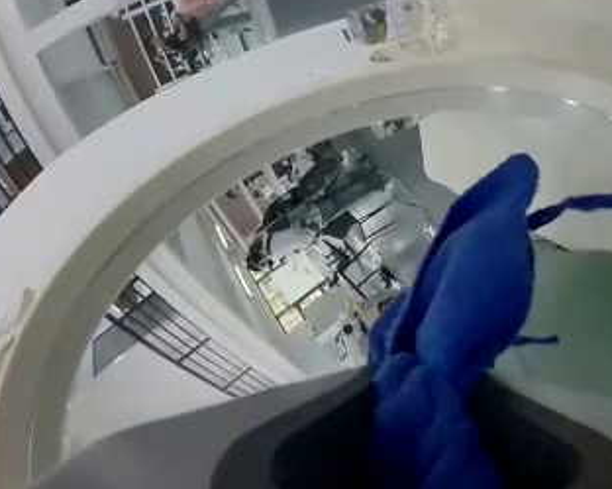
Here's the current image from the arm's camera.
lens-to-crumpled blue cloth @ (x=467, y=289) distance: 3 in
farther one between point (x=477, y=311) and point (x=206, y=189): Point (x=206, y=189)
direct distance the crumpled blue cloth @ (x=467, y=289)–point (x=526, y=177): 2 in
